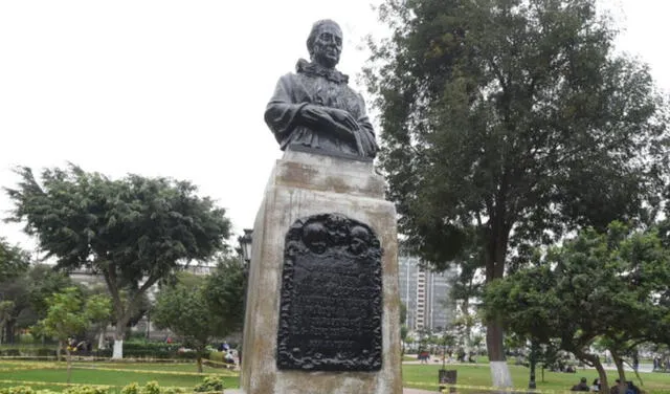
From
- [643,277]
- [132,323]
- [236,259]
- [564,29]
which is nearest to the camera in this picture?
[643,277]

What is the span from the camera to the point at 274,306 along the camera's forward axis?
19.5 ft

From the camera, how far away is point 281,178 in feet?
21.3

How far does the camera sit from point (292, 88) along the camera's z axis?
283 inches

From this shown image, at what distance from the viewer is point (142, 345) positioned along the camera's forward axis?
3769 centimetres

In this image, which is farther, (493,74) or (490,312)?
(493,74)

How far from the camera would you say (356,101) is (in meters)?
7.43

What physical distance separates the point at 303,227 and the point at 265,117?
1565 mm

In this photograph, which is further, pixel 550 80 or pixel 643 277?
pixel 550 80

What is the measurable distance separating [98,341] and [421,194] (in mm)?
42855

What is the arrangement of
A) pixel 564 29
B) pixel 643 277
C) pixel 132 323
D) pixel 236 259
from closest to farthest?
1. pixel 643 277
2. pixel 564 29
3. pixel 236 259
4. pixel 132 323

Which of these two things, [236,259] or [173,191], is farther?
[173,191]

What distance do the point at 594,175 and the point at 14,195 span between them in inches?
1141

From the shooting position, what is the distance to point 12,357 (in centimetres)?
3250

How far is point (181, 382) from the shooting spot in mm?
20859

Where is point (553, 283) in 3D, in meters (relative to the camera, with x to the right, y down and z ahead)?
(5.01, 1.98, 14.08)

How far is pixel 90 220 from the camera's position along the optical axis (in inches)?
1259

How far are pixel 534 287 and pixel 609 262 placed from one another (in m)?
1.74

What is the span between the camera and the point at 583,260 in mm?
13625

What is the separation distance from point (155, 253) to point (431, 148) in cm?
1998

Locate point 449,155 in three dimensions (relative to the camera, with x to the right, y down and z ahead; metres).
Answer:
(3.19, -1.15, 17.05)

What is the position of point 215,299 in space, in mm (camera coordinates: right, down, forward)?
(-4629, 3942, 23672)

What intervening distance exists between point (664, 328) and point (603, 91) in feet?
24.1
